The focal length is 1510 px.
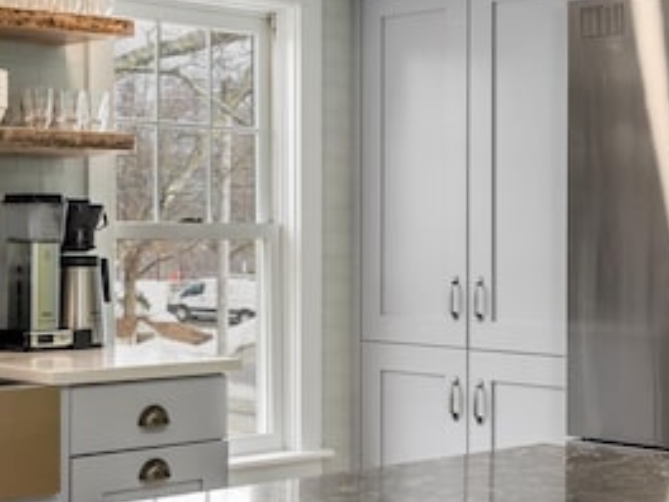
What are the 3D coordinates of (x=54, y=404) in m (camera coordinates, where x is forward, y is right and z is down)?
(3.45, -0.65, 0.36)

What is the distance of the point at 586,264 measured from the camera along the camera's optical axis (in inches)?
172

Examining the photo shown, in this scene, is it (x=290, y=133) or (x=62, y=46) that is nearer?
(x=62, y=46)

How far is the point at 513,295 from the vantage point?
4.85 m

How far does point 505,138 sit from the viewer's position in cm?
487

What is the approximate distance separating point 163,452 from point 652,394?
139 cm

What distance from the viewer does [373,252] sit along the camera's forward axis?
17.2 ft

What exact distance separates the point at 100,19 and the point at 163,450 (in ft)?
3.87

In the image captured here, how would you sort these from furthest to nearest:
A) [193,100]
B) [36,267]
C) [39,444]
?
[193,100] > [36,267] > [39,444]

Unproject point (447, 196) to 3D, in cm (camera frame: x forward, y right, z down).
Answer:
(502, 37, -18)

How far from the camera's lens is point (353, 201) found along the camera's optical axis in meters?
5.30

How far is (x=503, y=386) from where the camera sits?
487 cm

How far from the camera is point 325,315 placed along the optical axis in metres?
5.23

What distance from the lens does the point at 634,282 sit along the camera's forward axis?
426 centimetres

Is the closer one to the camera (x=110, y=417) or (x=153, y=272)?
(x=110, y=417)

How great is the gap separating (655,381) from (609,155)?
64cm

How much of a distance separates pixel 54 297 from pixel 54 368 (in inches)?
22.8

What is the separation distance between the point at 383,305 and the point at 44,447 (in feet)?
6.53

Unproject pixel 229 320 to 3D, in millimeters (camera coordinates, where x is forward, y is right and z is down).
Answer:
(4989, -348, 231)

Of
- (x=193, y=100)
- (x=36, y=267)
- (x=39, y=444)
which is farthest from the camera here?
(x=193, y=100)

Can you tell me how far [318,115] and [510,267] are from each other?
843 mm

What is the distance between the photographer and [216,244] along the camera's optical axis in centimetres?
494
